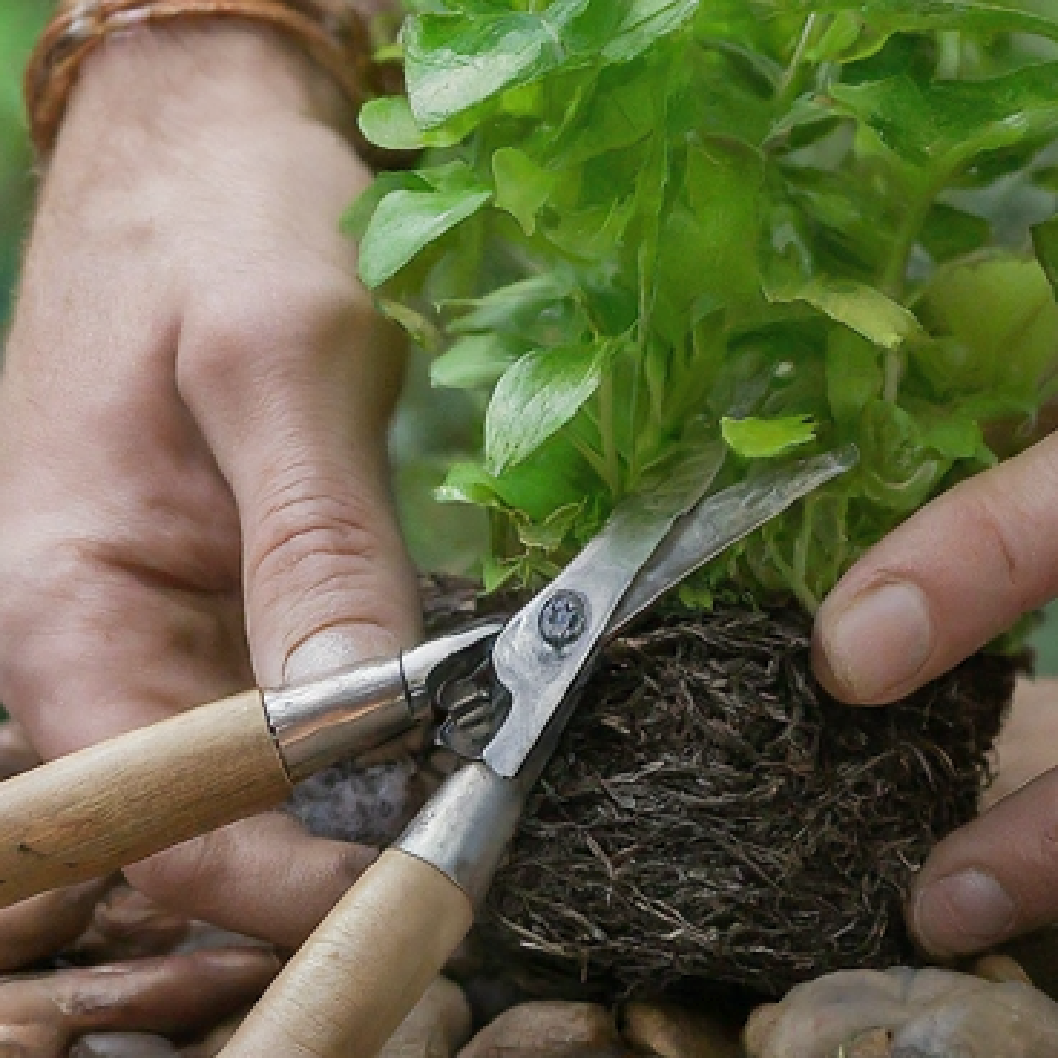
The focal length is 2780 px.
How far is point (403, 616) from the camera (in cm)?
41.7
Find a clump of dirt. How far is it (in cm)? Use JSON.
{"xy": [737, 812], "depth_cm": 40.3}
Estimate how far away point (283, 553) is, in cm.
42.0
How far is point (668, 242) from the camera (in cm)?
39.2
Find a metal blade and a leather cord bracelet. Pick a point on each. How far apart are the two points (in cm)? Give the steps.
Metal blade: at (585, 608), depth ~ 39.8 cm
Leather cord bracelet: at (196, 4), depth ~ 51.1 cm
Difference in the image plane ~ 12.6 cm
Depth difference = 51.1 - 39.8 = 11.3 cm
Straight-line distance = sqrt(difference in the image plane**2 + depth difference**2) = sqrt(12.6**2 + 11.3**2) = 16.9 cm
